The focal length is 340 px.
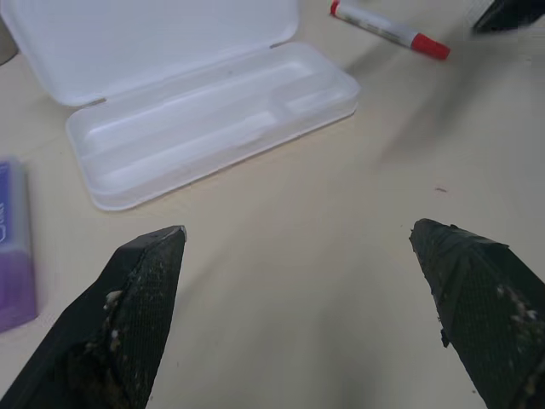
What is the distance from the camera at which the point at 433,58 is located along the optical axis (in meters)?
0.304

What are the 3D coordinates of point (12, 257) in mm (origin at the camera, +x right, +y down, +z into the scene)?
(-135, 27, 172)

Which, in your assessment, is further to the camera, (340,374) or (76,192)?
(76,192)

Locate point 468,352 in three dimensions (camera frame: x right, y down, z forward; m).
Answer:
(0.044, 0.033, 0.075)

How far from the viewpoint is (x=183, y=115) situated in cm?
25.4

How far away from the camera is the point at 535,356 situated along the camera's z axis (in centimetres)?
5.8

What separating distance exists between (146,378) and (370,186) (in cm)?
17.4

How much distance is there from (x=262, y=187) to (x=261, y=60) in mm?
144

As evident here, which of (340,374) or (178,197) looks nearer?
(340,374)

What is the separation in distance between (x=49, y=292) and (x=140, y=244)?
132 mm

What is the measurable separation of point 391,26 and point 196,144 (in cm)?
22.6

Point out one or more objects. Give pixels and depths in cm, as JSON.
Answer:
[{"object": "red marker", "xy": [389, 29], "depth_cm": 31.8}]

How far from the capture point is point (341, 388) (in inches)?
5.04

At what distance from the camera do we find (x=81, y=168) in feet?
0.725

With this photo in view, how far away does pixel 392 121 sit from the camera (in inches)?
9.82

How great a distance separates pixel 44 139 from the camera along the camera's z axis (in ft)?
0.793

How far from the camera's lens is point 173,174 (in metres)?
0.211

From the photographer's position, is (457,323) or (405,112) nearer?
(457,323)
